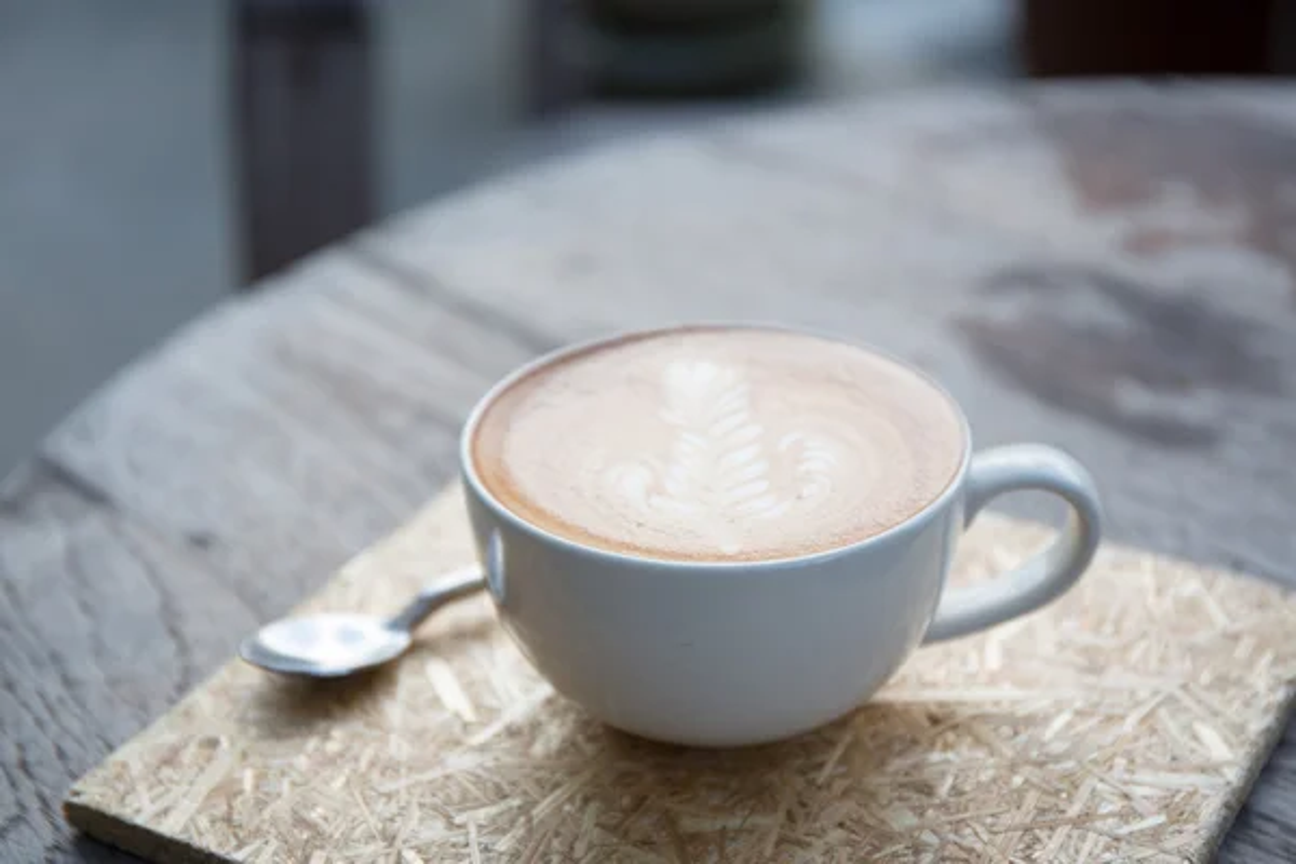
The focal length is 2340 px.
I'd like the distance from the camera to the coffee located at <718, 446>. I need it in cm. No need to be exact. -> 49 cm
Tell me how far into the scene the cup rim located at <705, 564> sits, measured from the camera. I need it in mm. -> 447 mm
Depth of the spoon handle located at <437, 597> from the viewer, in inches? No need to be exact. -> 21 in
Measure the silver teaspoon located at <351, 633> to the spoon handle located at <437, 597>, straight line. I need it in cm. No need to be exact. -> 2 cm
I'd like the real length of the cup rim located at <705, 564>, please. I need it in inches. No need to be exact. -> 4 in
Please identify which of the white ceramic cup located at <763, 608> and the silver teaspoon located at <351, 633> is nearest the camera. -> the white ceramic cup
